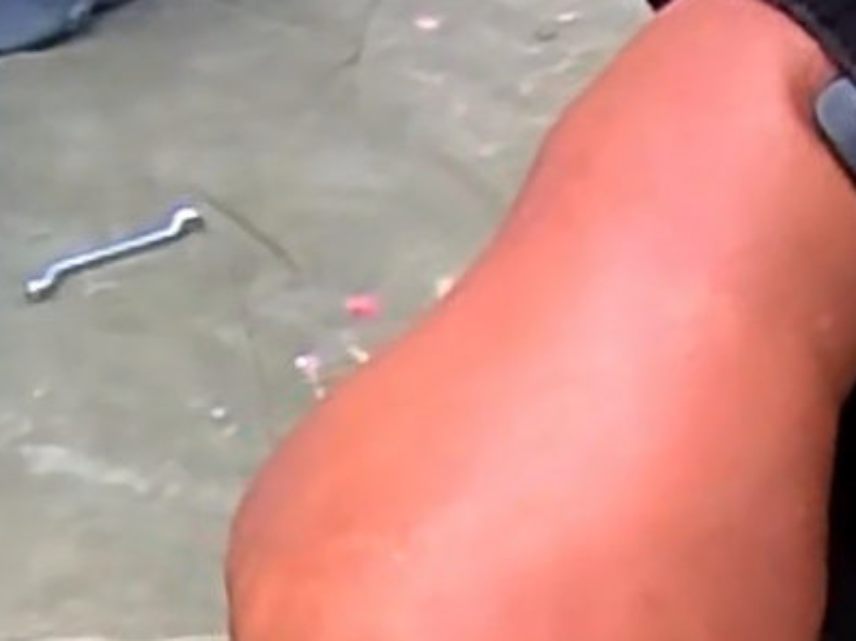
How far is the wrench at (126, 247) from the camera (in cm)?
113.4
